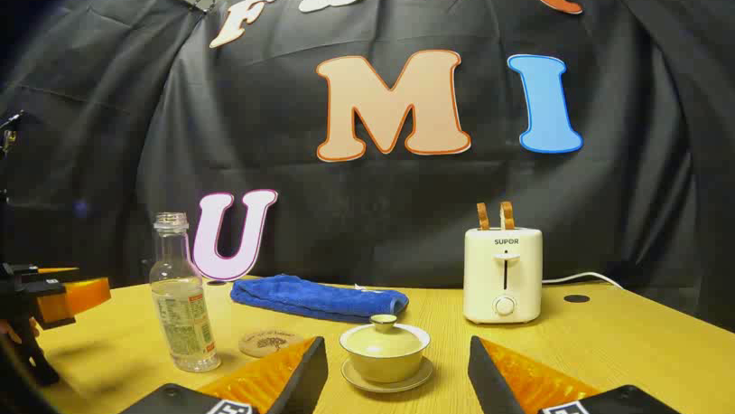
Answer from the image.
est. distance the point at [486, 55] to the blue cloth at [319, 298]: 30.5 in
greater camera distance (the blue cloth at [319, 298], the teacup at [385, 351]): The blue cloth
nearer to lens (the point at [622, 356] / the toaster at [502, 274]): The point at [622, 356]
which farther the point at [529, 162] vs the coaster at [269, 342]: The point at [529, 162]
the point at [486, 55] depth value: 25.2 in
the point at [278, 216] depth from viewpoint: 31.2 in
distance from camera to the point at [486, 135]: 25.1 in
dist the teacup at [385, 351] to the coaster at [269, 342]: 8.3 in
